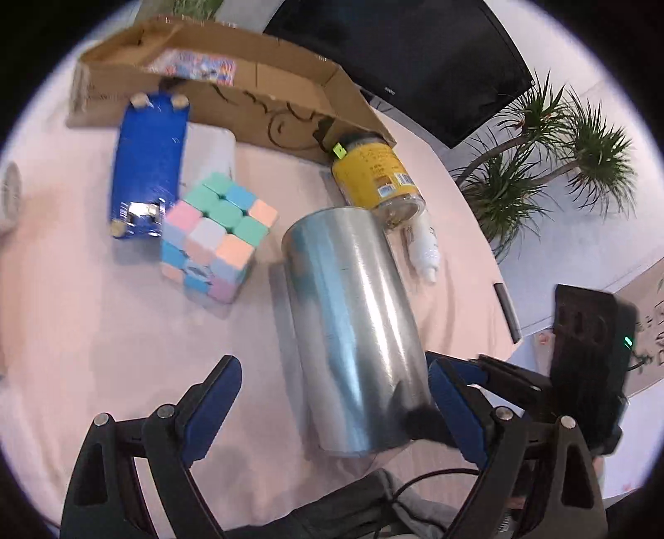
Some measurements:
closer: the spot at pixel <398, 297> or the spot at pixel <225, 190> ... The spot at pixel <225, 190>
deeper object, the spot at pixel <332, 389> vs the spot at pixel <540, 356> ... The spot at pixel <540, 356>
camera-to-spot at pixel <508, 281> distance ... 145.4 cm
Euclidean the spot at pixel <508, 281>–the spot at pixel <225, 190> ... 183.0 cm
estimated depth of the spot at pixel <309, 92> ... 43.4 cm
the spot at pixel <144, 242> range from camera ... 15.2 cm
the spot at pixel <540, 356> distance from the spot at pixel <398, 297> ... 184.7 cm
